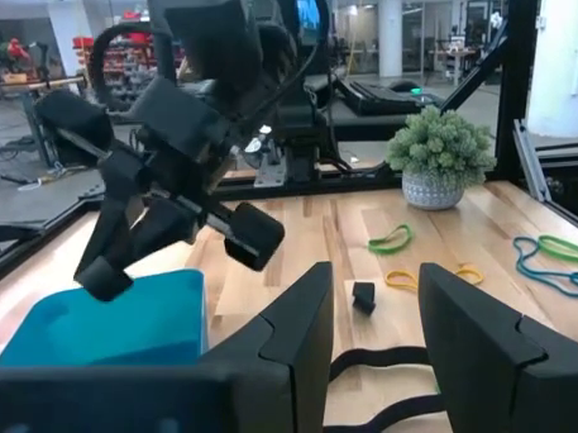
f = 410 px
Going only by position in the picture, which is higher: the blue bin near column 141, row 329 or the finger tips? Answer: the finger tips
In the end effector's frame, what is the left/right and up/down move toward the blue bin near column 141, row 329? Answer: 183 millimetres left, then 162 millimetres down
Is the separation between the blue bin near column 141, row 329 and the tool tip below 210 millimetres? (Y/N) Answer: N
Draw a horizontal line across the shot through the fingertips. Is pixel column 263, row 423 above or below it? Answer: below
